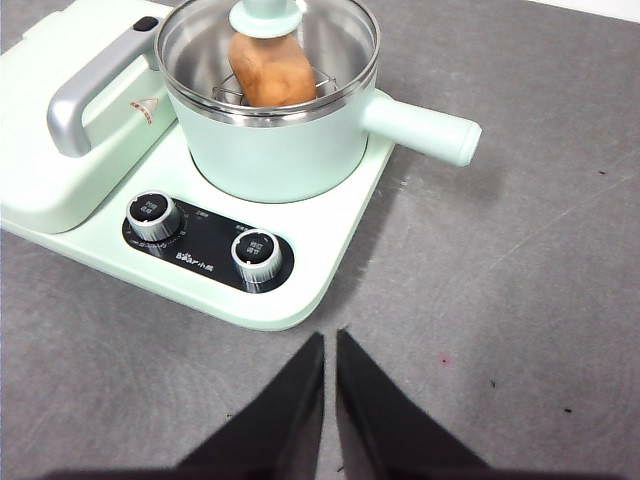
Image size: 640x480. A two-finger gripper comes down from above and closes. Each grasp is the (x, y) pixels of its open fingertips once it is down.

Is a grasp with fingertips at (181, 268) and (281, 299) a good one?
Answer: No

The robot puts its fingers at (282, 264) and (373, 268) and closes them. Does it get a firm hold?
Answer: No

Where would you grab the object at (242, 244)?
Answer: [[220, 269], [295, 252]]

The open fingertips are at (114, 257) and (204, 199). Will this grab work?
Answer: No

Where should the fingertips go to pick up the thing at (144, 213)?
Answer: [[125, 191], [194, 250]]

